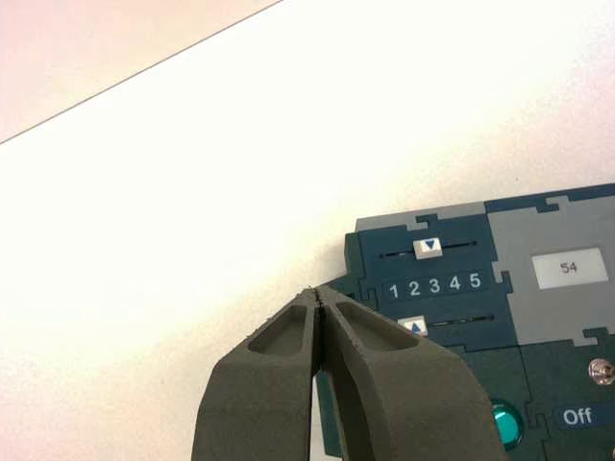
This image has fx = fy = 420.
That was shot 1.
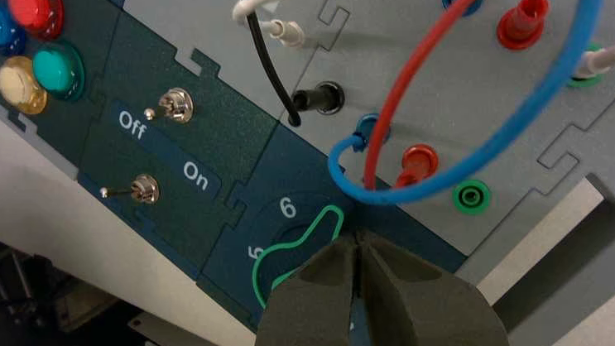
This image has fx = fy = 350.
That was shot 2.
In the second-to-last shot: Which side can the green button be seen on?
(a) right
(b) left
(a)
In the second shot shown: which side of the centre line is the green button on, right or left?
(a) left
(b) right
(a)
